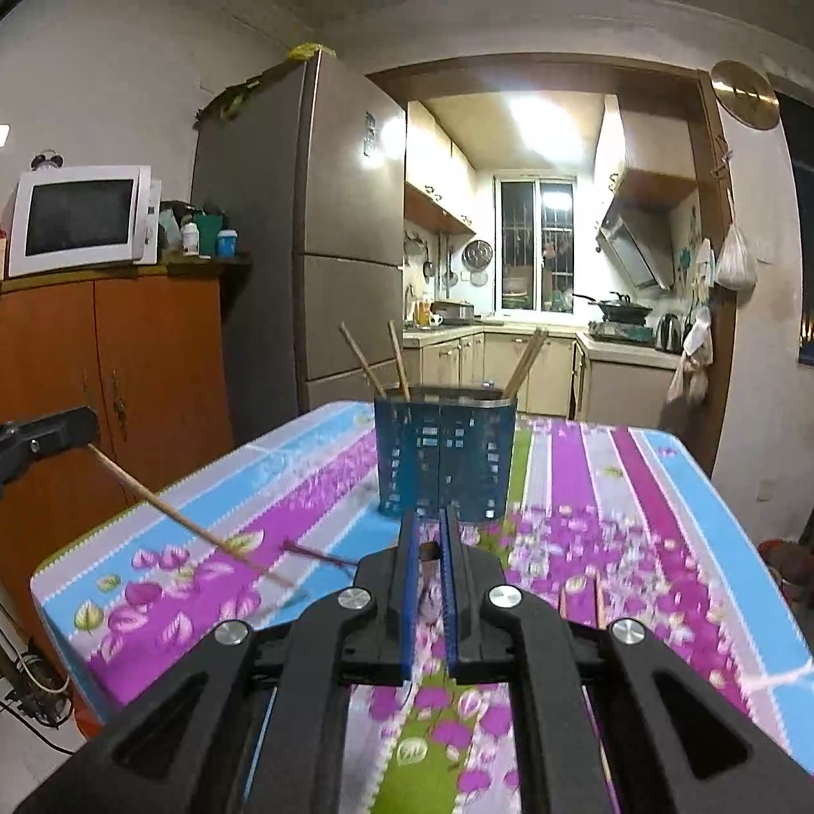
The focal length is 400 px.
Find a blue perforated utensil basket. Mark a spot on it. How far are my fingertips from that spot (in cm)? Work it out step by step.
Where the fingertips would meet: at (433, 535), depth: about 12.9 cm
Blue perforated utensil basket: at (447, 444), depth: about 40.0 cm
Ahead = object depth - fingertip depth = 40.0 - 12.9 = 27.1 cm
Right of the fingertips: about 1.6 cm
Down from the fingertips: about -1.8 cm
Distance = sqrt(ahead^2 + right^2 + down^2) = sqrt(27.1^2 + 1.6^2 + (-1.8)^2) = 27.2 cm
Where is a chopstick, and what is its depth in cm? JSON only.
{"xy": [404, 380], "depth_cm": 44.7}
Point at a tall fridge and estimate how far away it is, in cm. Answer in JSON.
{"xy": [304, 173], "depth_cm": 87.8}
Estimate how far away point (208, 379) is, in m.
0.993
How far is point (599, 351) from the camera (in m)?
1.638
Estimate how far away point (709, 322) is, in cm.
126.0
